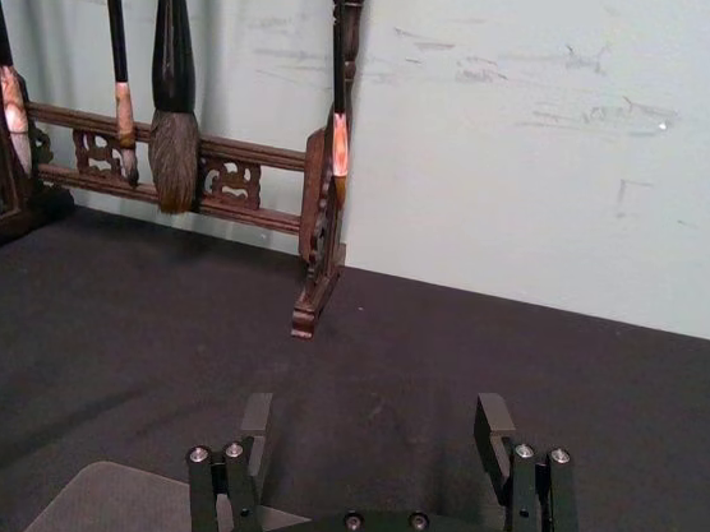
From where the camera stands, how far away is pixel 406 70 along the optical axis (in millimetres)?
327

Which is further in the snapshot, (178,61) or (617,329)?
(617,329)

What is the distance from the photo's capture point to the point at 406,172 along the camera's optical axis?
359 millimetres

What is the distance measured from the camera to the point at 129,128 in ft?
1.06

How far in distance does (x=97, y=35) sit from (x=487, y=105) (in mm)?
295

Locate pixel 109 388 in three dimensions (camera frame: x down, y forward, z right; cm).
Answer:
(6.6, 27.2, -13.3)

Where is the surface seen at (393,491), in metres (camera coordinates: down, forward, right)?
(0.105, 0.237, 0.018)

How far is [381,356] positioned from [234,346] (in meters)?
0.09

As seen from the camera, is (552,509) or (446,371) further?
(446,371)

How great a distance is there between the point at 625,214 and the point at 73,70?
0.43 meters

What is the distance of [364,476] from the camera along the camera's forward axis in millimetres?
242

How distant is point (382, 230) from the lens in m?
0.39

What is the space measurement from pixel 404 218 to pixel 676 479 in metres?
0.23

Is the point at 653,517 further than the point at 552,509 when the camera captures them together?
Yes

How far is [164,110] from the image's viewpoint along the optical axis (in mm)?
296

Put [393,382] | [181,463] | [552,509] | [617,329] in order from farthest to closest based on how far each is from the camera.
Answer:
[617,329] → [393,382] → [181,463] → [552,509]

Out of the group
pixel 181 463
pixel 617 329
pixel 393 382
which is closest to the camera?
pixel 181 463

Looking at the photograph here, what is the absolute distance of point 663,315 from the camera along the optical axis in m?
0.36

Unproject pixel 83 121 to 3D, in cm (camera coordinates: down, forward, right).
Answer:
(-9.9, 33.9, -18.6)

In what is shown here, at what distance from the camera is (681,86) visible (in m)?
0.29

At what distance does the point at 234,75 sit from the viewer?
0.36 meters

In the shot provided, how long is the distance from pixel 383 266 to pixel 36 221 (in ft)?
0.93

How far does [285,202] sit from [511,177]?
16.8 centimetres
